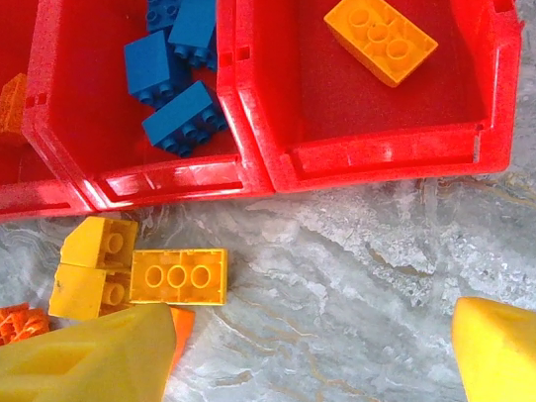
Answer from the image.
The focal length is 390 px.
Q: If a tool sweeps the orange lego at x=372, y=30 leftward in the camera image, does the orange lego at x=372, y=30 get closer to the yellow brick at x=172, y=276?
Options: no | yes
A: yes
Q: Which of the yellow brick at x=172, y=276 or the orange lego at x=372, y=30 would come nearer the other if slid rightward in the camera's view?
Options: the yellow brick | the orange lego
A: the yellow brick
